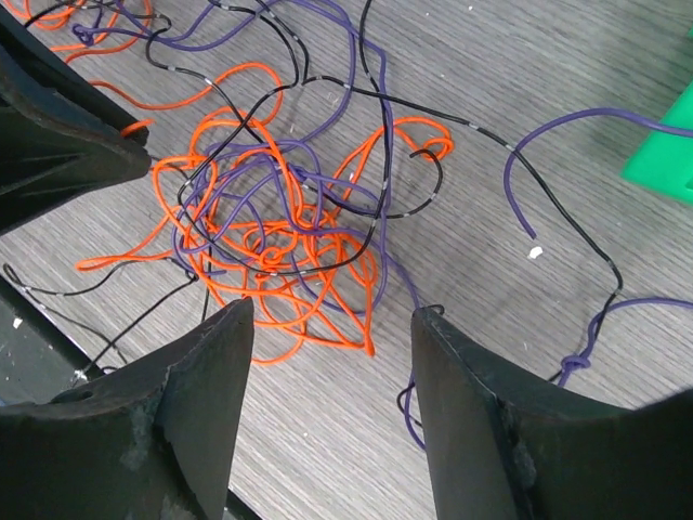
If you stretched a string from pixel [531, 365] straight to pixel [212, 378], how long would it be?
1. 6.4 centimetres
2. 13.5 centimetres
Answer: 2. 13.5 centimetres
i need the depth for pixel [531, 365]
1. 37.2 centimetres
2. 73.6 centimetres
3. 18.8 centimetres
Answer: 3. 18.8 centimetres
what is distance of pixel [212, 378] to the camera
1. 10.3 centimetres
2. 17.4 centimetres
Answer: 1. 10.3 centimetres
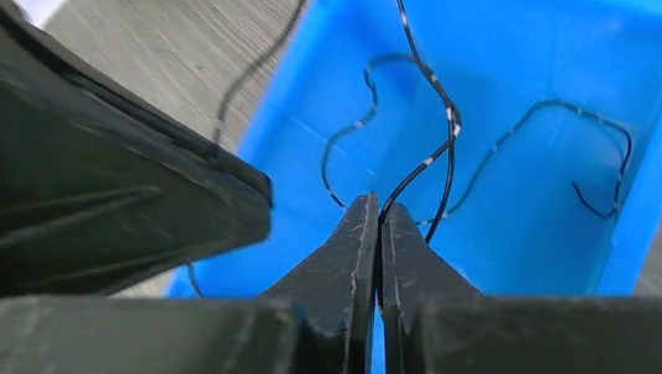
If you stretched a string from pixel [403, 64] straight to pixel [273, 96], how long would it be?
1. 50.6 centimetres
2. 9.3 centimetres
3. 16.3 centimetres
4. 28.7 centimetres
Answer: 2. 9.3 centimetres
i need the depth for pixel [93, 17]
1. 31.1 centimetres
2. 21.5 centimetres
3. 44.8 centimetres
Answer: 3. 44.8 centimetres
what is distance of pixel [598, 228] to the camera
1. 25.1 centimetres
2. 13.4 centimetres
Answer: 1. 25.1 centimetres
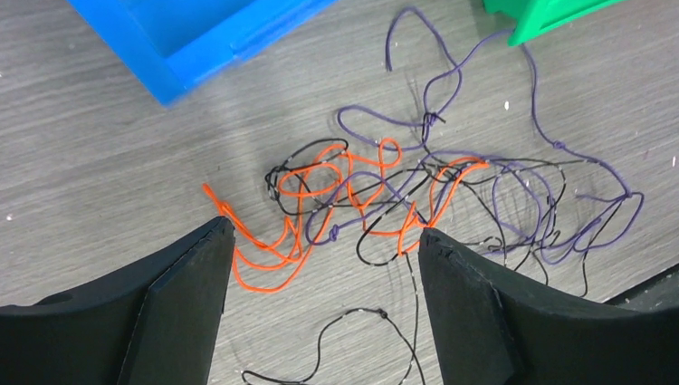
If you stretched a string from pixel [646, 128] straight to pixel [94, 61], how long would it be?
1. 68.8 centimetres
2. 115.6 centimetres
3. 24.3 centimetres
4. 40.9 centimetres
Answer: 4. 40.9 centimetres
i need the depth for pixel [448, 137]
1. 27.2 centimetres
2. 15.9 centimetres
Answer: 1. 27.2 centimetres
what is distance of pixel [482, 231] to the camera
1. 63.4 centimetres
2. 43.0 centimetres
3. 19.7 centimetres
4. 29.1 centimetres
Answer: 4. 29.1 centimetres
